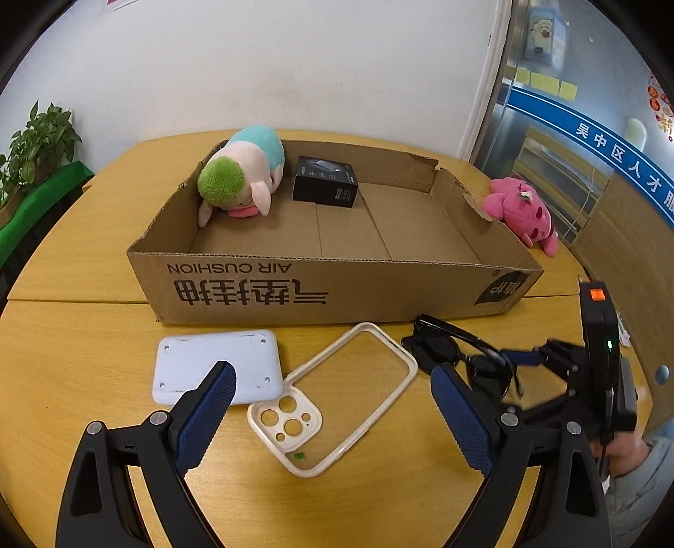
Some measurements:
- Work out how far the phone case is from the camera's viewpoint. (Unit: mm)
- 206 millimeters
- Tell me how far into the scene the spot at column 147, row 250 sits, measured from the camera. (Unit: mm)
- 182 millimeters
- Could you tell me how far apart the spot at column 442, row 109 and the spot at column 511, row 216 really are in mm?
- 631 millimeters
